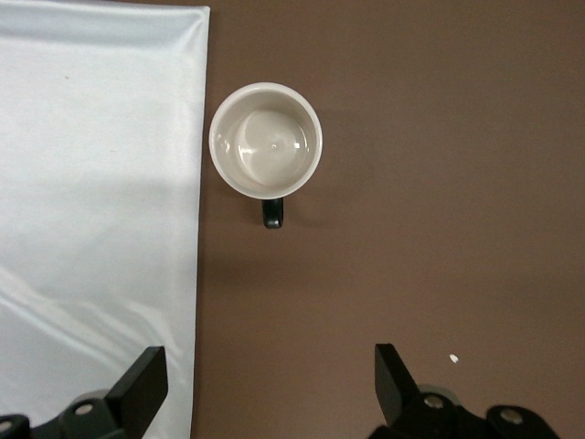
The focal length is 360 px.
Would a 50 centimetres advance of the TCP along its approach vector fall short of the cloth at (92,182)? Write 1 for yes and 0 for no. 0
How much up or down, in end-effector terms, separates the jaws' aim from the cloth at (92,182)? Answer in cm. up 7.6
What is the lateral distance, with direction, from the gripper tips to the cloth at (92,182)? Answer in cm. left 19.7
